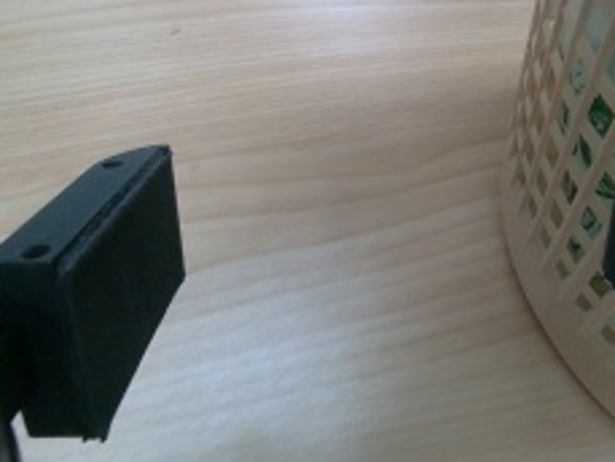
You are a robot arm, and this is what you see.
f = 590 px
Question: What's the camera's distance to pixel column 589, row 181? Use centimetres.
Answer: Around 13.0 centimetres

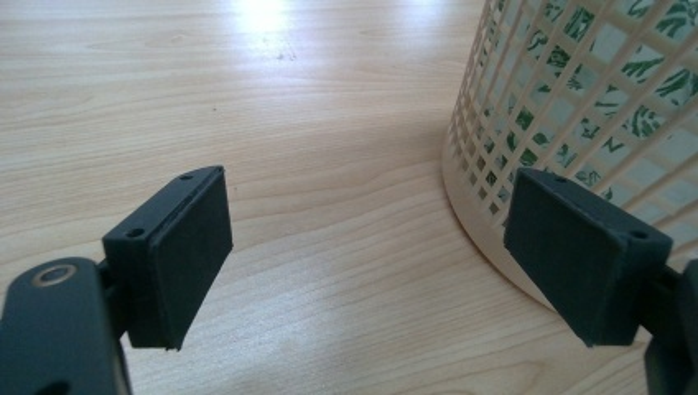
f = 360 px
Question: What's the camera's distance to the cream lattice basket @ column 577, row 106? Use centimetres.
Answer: Around 13.1 centimetres

